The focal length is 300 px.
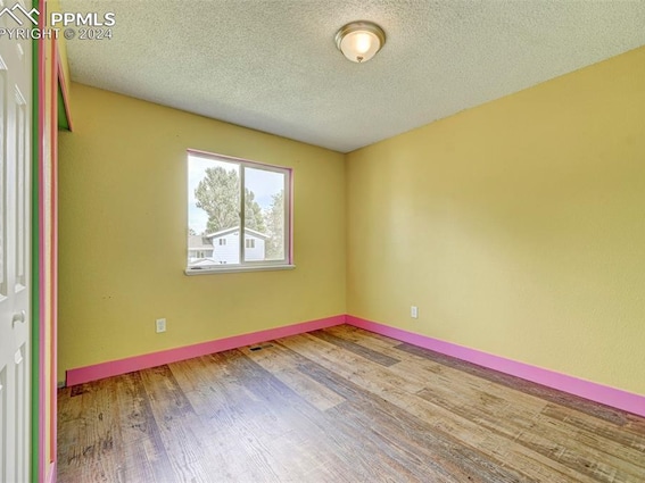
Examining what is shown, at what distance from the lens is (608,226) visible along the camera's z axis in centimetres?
206

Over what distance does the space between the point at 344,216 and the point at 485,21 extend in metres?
2.82

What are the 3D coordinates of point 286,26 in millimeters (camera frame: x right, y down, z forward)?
(-214, -1297, 1842)

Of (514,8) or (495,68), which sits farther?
(495,68)

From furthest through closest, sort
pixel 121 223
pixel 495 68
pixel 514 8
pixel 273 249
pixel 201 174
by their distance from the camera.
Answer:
pixel 273 249, pixel 201 174, pixel 121 223, pixel 495 68, pixel 514 8

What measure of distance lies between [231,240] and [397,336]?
86.7 inches

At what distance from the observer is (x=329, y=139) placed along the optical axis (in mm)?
3737

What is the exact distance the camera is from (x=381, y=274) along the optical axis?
378 cm

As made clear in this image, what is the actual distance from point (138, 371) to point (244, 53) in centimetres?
272

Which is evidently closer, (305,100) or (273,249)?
(305,100)

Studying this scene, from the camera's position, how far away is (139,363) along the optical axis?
2763mm

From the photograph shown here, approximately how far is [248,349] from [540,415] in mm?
2585

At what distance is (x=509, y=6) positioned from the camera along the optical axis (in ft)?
5.32

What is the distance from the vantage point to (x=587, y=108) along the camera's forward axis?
7.03ft

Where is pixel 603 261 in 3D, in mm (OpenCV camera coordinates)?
(2026, 148, 2084)

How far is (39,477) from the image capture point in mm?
1242

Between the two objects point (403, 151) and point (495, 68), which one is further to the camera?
point (403, 151)

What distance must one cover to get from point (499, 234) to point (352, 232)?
197 centimetres

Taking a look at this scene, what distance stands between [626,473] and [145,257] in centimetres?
356

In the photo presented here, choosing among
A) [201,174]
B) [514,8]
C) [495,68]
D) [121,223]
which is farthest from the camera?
[201,174]

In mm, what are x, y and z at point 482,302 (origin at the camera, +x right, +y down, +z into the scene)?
(1501, 574, 2755)

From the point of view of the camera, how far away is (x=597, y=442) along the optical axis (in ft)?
5.47

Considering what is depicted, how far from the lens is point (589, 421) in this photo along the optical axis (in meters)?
1.87
